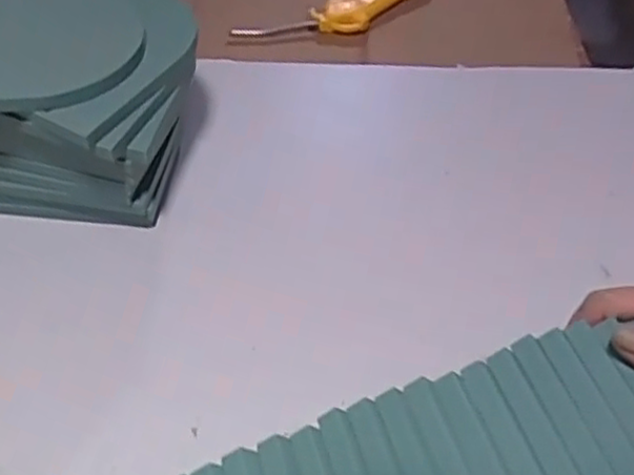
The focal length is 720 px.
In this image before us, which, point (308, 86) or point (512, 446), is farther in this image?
point (308, 86)

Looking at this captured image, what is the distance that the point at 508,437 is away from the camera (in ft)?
1.152

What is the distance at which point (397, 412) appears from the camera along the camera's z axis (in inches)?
13.85

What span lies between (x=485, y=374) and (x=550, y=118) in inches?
16.75

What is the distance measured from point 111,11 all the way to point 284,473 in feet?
1.349

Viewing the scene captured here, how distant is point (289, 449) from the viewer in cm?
33.3

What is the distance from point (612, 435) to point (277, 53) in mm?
559

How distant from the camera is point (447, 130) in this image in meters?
0.731

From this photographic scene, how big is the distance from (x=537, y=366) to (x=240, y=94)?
0.425 metres

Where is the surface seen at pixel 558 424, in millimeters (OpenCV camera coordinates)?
(118, 92, 359)

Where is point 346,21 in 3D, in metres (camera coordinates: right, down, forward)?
(0.032, -0.240, 0.810)

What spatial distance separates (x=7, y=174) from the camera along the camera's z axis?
1.831ft

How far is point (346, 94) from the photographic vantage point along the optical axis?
0.709 meters

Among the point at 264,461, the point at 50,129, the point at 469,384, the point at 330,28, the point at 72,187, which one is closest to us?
the point at 264,461

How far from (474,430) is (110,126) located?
0.314 m

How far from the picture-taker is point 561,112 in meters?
0.722

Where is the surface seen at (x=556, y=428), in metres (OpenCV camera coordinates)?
(0.117, 0.094, 0.357)

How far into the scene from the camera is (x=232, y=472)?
1.049ft

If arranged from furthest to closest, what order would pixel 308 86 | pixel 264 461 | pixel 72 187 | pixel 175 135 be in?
pixel 308 86
pixel 175 135
pixel 72 187
pixel 264 461

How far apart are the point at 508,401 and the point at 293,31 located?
54.1cm

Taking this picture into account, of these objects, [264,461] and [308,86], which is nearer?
[264,461]

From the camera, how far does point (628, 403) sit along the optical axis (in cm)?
36.7

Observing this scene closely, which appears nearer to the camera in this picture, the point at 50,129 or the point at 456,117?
the point at 50,129
